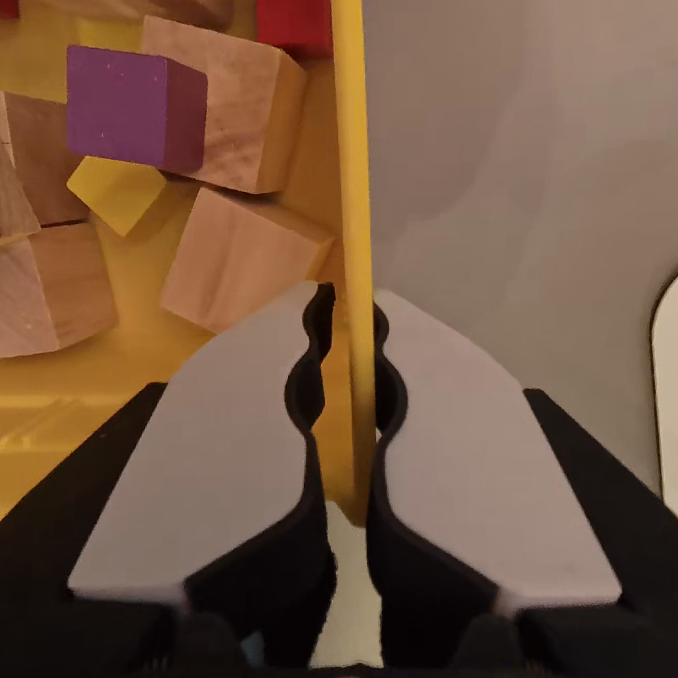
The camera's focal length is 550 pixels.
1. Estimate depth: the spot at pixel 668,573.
Estimated at 65 mm.
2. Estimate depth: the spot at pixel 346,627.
Estimated at 244 mm.
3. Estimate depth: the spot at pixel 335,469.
Estimated at 127 mm.
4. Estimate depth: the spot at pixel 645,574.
Estimated at 65 mm.
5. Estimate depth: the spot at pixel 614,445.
Estimated at 207 mm.
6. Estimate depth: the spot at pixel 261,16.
Estimated at 159 mm.
